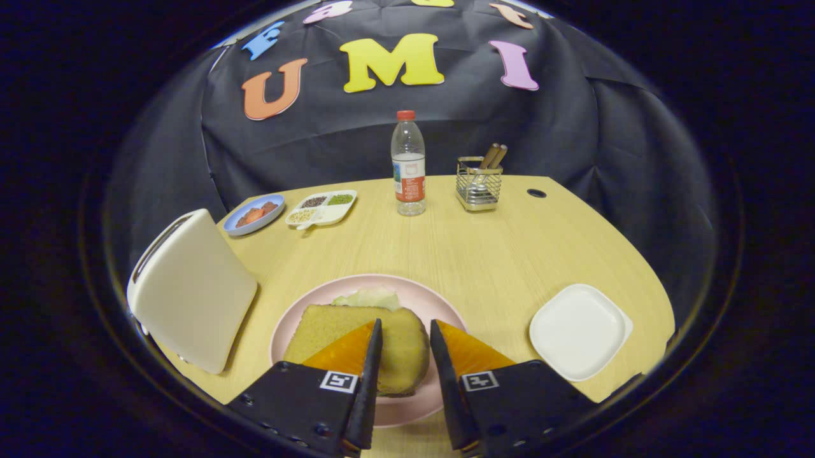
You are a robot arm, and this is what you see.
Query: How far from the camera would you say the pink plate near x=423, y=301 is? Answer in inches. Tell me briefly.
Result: Measured from the camera, the pink plate near x=423, y=301 is 8.1 in away.
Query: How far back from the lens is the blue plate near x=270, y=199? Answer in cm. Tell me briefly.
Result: Along the camera's viewing axis, the blue plate near x=270, y=199 is 51.3 cm out.
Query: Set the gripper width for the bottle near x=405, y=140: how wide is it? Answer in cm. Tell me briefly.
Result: The bottle near x=405, y=140 is approximately 5.7 cm in width.
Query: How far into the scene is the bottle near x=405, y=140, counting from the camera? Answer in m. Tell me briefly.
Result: Relative to the camera, the bottle near x=405, y=140 sits at a depth of 0.322 m.
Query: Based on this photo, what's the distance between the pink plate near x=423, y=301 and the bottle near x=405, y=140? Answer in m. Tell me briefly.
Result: The distance separating the pink plate near x=423, y=301 and the bottle near x=405, y=140 is roughly 0.291 m.
